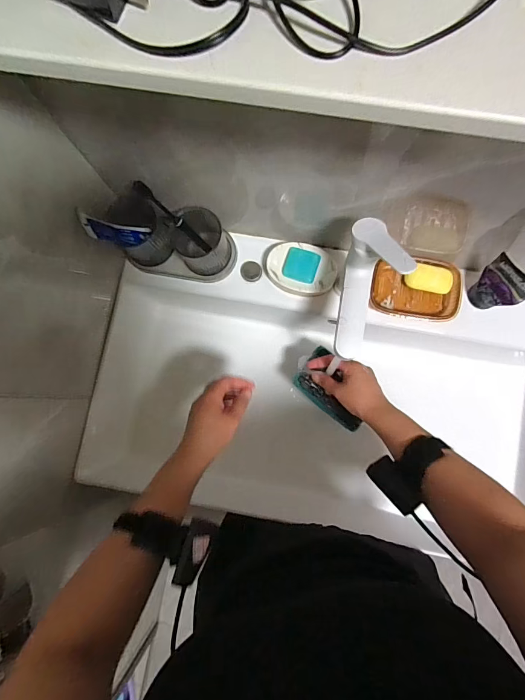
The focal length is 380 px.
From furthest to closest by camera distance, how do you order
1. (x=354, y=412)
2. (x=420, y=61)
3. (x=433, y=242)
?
(x=433, y=242), (x=354, y=412), (x=420, y=61)

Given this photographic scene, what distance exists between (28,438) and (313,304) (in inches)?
18.36

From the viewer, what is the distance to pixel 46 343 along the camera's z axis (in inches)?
20.78

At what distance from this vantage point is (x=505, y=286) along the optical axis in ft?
1.803

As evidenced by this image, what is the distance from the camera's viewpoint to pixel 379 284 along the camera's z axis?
63.3 centimetres

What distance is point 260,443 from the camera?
759 millimetres

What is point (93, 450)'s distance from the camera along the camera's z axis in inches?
26.26

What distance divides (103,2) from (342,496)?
28.90 inches

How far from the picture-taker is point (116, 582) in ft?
1.214

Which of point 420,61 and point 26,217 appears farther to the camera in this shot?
point 26,217

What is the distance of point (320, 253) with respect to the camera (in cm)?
62.9

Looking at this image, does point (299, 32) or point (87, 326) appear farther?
point (87, 326)

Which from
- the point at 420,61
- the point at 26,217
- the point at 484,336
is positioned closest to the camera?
the point at 420,61

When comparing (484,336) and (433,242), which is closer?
(433,242)

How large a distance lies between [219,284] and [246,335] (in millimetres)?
134

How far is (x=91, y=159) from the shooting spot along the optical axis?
52.4 cm

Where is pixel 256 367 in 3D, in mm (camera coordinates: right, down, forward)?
(-11, 36, 779)

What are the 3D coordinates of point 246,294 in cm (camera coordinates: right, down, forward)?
(-2.7, -9.8, 66.9)

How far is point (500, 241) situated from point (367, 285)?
0.228 metres

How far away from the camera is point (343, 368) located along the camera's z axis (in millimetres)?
576

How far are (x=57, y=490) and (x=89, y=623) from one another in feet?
1.054

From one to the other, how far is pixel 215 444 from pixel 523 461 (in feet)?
1.892

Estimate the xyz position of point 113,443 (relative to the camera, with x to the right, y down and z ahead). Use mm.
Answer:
(-270, 171, 696)
